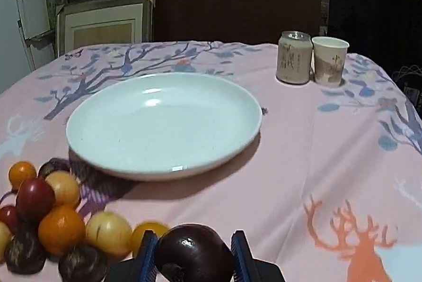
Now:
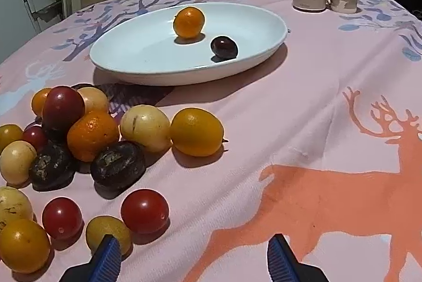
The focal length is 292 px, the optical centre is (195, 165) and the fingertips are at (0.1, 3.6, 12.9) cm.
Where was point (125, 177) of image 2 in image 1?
[88, 280]
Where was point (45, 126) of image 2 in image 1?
[19, 213]
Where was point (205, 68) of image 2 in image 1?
[173, 168]
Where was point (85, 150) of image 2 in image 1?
[54, 246]
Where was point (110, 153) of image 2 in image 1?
[76, 254]
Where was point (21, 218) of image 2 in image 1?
out of view
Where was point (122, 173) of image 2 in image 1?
[86, 277]
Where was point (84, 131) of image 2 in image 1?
[53, 229]
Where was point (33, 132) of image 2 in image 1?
[9, 211]
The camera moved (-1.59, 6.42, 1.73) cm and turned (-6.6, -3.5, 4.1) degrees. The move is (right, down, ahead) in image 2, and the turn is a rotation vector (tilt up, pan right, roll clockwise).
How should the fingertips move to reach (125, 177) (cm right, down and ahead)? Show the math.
In image 1: (88, 280)
Lens distortion: too large to triangulate
Depth by eye ≈ 20.6 cm
Right of the camera ≈ -5.1 cm
Down from the camera ≈ 0.9 cm
Offset = (right, down, depth) - fingertips = (-5.1, 0.9, 20.6) - (0.1, 3.6, 12.9) = (-5.2, -2.7, 7.7) cm
Between the fingers? no
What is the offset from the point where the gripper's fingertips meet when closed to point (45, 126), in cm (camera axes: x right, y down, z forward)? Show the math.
In image 1: (19, 213)
Lens distortion: too large to triangulate
Depth by eye ≈ 25.3 cm
Right of the camera ≈ -14.5 cm
Down from the camera ≈ -3.7 cm
Offset = (right, down, depth) - fingertips = (-14.5, -3.7, 25.3) - (0.1, 3.6, 12.9) = (-14.6, -7.3, 12.4) cm
Between the fingers? no
